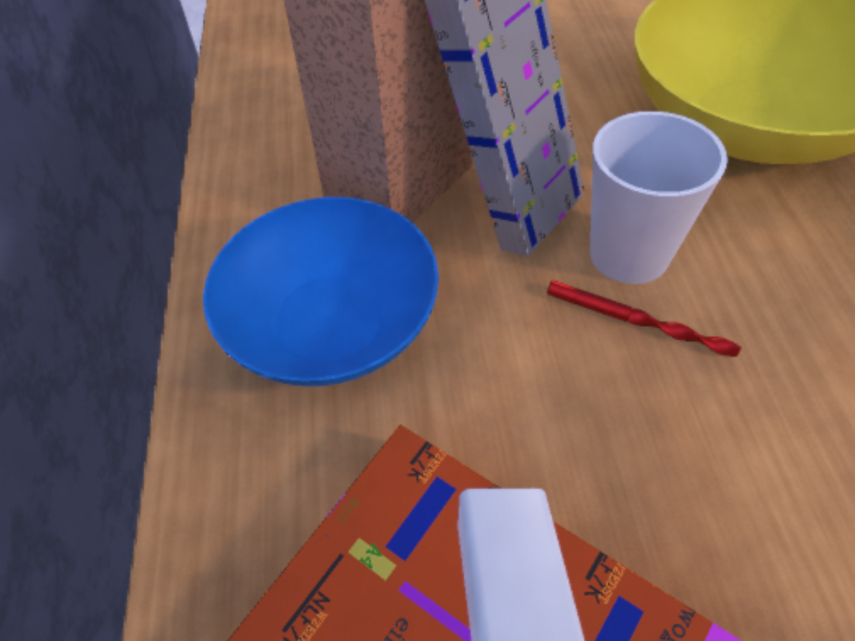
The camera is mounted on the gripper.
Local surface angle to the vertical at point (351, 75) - 0 deg
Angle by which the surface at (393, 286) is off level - 34 deg
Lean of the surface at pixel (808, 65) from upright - 54 deg
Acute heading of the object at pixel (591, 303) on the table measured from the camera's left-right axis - 26 deg
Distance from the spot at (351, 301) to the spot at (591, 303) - 15 centimetres
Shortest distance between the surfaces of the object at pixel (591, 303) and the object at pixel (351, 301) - 7 centimetres
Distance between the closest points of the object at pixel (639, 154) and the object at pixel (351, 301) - 10 centimetres
